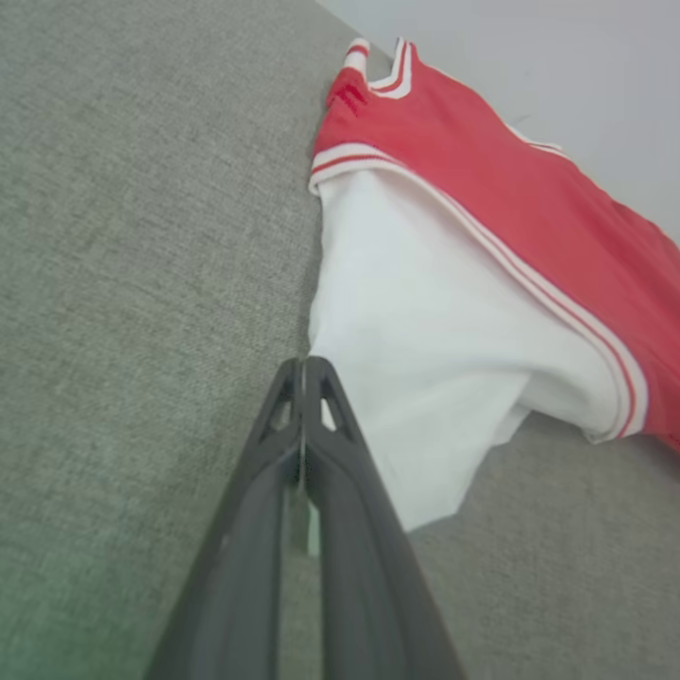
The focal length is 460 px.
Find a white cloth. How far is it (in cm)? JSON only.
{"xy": [453, 357], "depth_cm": 14.0}
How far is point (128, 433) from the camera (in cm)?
9.7
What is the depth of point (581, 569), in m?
0.14
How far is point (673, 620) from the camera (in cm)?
15.8
